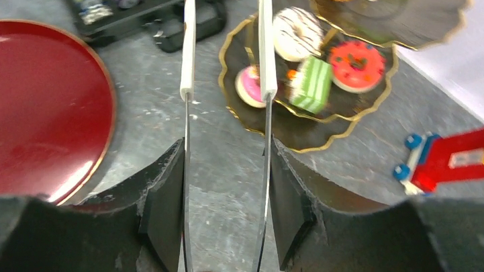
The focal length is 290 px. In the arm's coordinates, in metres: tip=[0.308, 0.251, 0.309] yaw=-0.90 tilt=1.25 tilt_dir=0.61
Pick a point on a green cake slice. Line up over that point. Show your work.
Green cake slice: pixel (311, 84)
Where the gripper would land: (192, 193)
Error right in the image ≈ 0.126 m
Error up in the image ≈ 0.115 m
Image right, in the arm's axes = (cos(yaw), sin(yaw)) = (cos(-0.90), sin(-0.90)) = (0.622, -0.783)
Image up, in the arm's axes = (-sin(yaw), cos(yaw)) = (0.783, 0.622)
Move = error right · image right + error up · image up = 0.126 · (0.622, -0.783) + 0.115 · (0.783, 0.622) = (0.168, -0.027) m
New position = tip + move = (0.308, 0.251) + (0.168, -0.027) = (0.476, 0.224) m
Distance to move = √(0.168² + (-0.027)²) = 0.170 m
Lined up to begin with (within 0.02 m)? 0.170 ≥ 0.02, so no
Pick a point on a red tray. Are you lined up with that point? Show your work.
Red tray: pixel (32, 105)
Where the gripper would land: (192, 193)
Error right in the image ≈ -0.239 m
Error up in the image ≈ 0.119 m
Image right, in the arm's axes = (cos(yaw), sin(yaw)) = (cos(-0.90), sin(-0.90)) = (0.622, -0.783)
Image up, in the arm's axes = (-sin(yaw), cos(yaw)) = (0.783, 0.622)
Move = error right · image right + error up · image up = -0.239 · (0.622, -0.783) + 0.119 · (0.783, 0.622) = (-0.055, 0.261) m
New position = tip + move = (0.308, 0.251) + (-0.055, 0.261) = (0.253, 0.512) m
Distance to move = √((-0.055)² + 0.261²) = 0.267 m
Lined up (within 0.02 m)? 0.267 ≥ 0.02, so no
